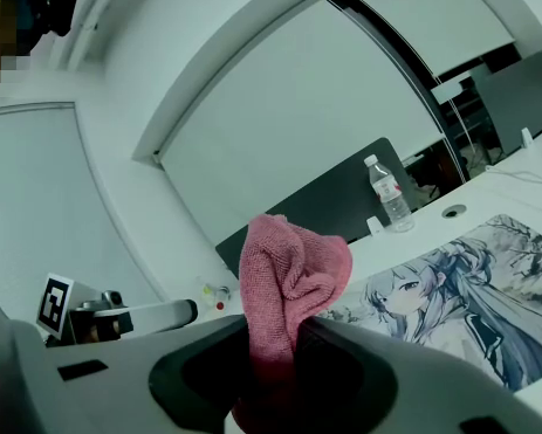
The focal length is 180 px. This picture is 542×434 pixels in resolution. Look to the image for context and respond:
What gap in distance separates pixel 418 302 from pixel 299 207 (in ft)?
1.425

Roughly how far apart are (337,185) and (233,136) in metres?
0.563

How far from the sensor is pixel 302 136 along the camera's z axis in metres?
0.701

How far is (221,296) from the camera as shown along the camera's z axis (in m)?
0.789

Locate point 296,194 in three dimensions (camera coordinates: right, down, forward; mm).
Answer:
(85, -74, 580)

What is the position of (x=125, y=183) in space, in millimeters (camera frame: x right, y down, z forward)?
(-797, -192, 820)

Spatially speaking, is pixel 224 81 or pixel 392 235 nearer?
pixel 392 235

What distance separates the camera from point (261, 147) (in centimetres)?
77.9

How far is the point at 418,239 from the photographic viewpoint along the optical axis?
1.161ft

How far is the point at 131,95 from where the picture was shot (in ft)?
2.561

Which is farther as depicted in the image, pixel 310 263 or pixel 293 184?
pixel 293 184

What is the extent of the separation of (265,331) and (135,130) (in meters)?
1.210

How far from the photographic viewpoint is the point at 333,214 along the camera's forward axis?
55.6cm

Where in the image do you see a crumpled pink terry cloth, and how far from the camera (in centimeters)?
(290, 267), 9.5 centimeters

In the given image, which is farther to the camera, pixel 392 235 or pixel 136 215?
pixel 136 215

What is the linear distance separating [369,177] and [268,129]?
483 millimetres

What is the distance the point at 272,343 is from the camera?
0.083m

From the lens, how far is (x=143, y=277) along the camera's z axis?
72.2 cm
